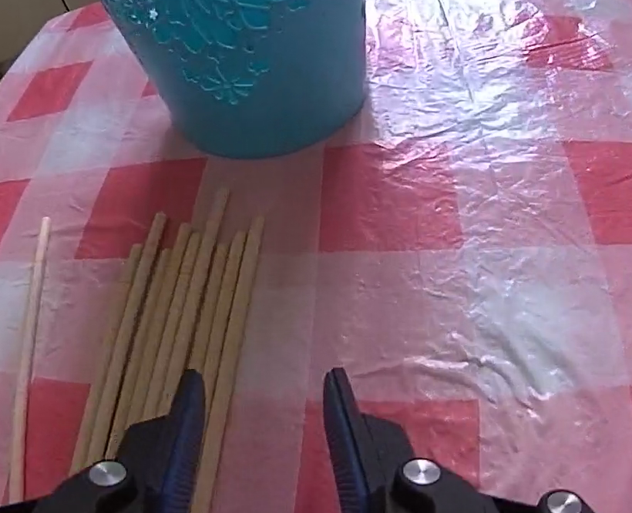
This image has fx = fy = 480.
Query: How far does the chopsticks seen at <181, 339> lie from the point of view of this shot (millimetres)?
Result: 163 millimetres or so.
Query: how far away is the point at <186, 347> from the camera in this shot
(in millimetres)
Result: It's 161 millimetres away.
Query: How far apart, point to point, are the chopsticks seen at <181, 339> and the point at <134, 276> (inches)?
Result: The distance is about 1.6 inches.
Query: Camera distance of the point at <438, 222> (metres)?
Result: The point at <438, 222> sits about 0.179 metres away.
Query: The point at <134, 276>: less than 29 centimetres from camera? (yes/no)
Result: Yes
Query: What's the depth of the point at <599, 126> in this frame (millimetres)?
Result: It's roughly 194 millimetres from the lens.
